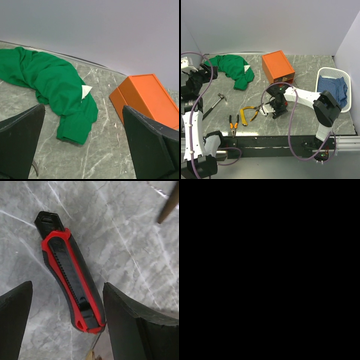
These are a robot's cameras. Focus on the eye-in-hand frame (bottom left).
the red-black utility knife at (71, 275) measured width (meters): 0.032
